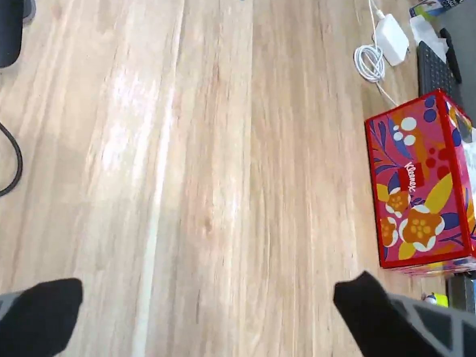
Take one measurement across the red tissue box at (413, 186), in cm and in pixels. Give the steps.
Physical span ≈ 12.1 cm
Edges: (374, 193), (468, 177)
Span in pixels = √((468 - 374)² + (193 - 177)²) = 95 px
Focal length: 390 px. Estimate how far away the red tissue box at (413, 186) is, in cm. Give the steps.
Depth = focal length × physical span / span in pixels = 390 × 12.1 / 95 = 49.7 cm
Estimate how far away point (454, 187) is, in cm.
44.9
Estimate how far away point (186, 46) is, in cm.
40.1
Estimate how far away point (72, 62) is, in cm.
31.7
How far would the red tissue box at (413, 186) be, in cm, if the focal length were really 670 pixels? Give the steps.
Depth = focal length × physical span / span in pixels = 670 × 12.1 / 95 = 85.3 cm
